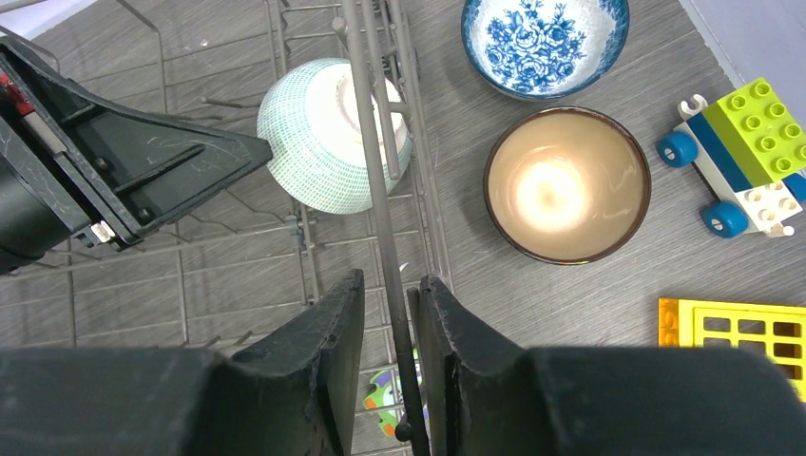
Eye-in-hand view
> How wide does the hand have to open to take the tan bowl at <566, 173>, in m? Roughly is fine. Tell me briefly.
The estimated width of the tan bowl at <566, 173> is 0.11 metres.
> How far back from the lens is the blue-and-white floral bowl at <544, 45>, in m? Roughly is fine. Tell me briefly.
In this image, the depth of the blue-and-white floral bowl at <544, 45> is roughly 0.34 metres.
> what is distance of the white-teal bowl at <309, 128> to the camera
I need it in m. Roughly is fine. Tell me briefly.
The white-teal bowl at <309, 128> is at a depth of 0.25 metres.
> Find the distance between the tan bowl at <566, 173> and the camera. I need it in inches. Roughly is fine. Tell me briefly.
The distance from the camera to the tan bowl at <566, 173> is 13 inches.
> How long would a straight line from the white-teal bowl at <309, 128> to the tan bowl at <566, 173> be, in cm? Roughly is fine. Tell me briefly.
From the white-teal bowl at <309, 128> to the tan bowl at <566, 173> it is 20 centimetres.
